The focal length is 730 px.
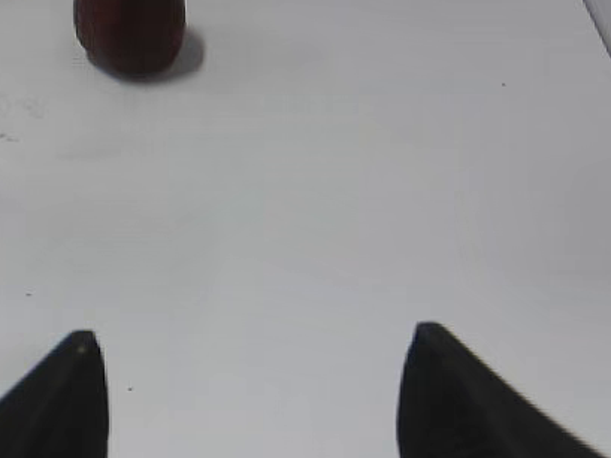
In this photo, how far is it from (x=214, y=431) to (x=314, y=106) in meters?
0.22

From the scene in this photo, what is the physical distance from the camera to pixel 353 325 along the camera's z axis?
0.36 m

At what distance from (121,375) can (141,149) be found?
0.491ft

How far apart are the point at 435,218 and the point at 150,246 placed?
15.7 centimetres

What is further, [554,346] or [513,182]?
[513,182]

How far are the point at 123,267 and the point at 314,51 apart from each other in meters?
0.21

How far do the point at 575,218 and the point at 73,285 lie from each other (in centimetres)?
27.2

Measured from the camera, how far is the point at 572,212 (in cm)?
41.4

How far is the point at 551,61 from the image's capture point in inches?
19.91

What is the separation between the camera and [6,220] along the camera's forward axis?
401 millimetres

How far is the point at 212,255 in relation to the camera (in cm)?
38.8

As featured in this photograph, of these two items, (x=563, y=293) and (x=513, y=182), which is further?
(x=513, y=182)

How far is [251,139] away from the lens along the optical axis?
1.458ft

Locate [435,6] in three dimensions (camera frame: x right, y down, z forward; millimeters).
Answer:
(95, -163, 546)

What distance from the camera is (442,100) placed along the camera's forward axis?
0.47 meters

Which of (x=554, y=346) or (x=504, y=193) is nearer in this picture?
(x=554, y=346)

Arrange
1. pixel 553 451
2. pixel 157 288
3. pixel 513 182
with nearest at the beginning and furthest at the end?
pixel 553 451, pixel 157 288, pixel 513 182

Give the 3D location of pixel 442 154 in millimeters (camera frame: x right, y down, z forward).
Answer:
(81, -44, 441)

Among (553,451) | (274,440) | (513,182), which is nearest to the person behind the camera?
(553,451)

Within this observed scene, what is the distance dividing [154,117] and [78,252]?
0.363 feet

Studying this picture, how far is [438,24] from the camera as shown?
1.740ft

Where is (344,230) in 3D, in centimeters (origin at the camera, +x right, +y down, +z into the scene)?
(2.1, 0.1, 40.1)

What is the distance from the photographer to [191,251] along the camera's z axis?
0.39 metres
